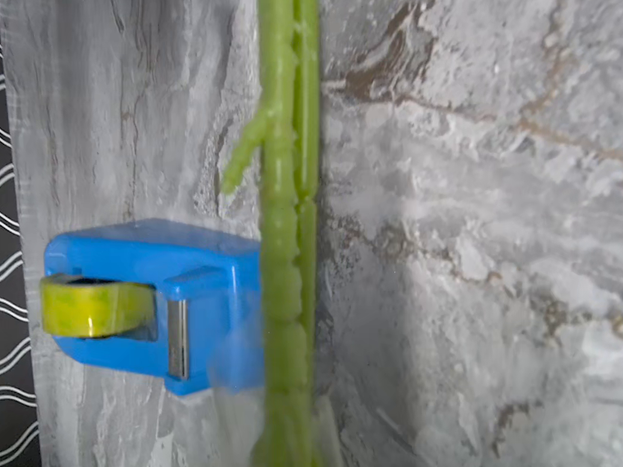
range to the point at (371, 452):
5.3in
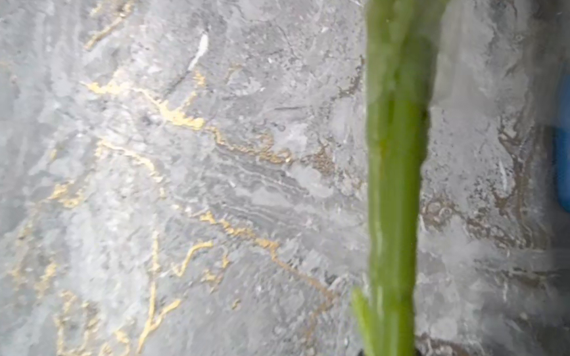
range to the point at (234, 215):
6.6in
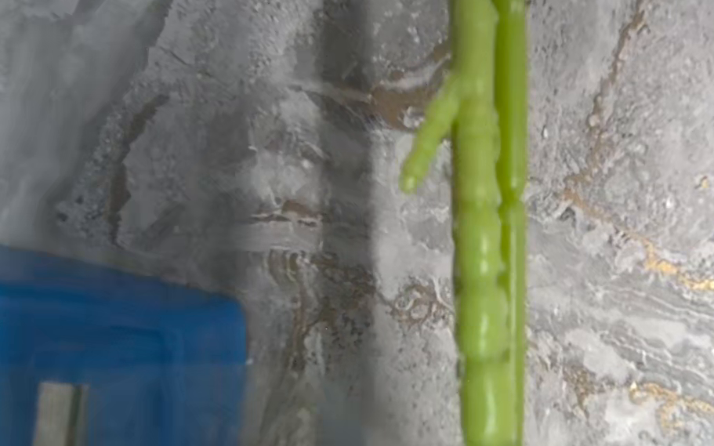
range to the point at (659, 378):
4.3in
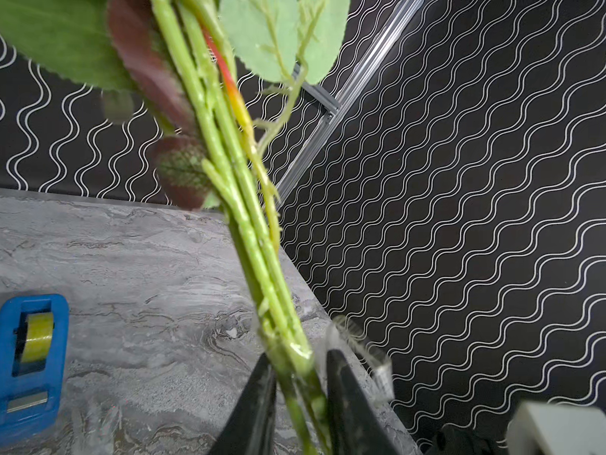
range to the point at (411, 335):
22.1in
